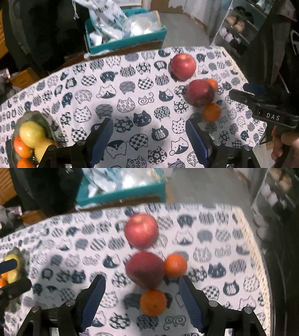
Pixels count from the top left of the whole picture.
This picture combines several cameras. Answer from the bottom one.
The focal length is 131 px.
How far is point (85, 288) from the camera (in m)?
0.256
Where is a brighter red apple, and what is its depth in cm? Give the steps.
Location: (141, 230)
Endpoints: (129, 243), (154, 218)
Span in the image = √((154 - 129)² + (243 - 218)²) = 35 px
Actual span ≈ 7.0 cm
Depth = focal length × actual span / span in the image = 131 × 7.0 / 35 = 26.2 cm
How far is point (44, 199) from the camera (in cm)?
49.4
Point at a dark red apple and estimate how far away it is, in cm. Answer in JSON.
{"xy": [145, 269], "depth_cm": 20.6}
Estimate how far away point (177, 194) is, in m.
0.919
